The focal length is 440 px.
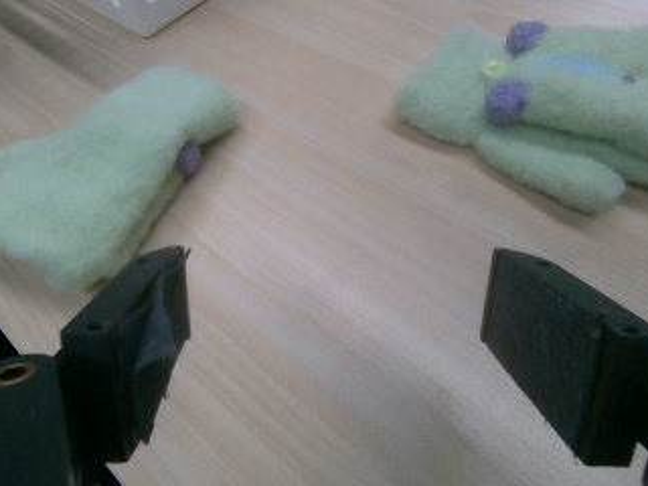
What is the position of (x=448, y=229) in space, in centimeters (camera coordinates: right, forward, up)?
(4.5, 16.3, 0.5)

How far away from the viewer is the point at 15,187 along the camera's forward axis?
0.514 ft

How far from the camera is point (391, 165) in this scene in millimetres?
182

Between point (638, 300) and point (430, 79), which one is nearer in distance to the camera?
point (638, 300)

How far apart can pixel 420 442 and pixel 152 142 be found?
136mm

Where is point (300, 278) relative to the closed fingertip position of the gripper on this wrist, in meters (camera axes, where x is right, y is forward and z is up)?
(-0.010, 0.044, -0.006)

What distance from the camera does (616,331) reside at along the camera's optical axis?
6.6 centimetres

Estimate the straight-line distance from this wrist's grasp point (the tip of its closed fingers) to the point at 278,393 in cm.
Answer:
4.9

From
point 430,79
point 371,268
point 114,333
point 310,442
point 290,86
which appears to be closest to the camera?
point 114,333

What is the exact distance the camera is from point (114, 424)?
0.07 metres

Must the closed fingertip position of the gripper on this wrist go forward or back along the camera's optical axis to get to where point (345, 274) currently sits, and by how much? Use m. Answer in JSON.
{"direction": "forward", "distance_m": 0.044}

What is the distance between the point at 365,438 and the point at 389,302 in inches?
1.72

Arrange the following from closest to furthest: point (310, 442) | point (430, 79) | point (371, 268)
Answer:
point (310, 442) < point (371, 268) < point (430, 79)

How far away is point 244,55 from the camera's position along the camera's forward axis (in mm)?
229

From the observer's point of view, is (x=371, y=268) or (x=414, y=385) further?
(x=371, y=268)

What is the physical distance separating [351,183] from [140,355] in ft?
0.40

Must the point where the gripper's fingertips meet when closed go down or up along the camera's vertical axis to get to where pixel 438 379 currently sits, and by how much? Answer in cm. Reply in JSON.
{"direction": "down", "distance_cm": 3.5}

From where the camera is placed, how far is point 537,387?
84mm

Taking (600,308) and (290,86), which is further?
(290,86)

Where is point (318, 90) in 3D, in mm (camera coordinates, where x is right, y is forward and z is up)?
(-3, 210, 73)

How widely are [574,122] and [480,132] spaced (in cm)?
3.1

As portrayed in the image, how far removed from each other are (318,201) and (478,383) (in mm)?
86

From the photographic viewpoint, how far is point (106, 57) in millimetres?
239

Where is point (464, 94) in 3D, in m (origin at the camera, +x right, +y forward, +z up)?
(0.056, 0.179, 0.059)

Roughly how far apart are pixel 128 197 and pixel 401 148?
0.11 meters

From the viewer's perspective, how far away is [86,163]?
0.16 meters

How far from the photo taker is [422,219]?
0.545 feet
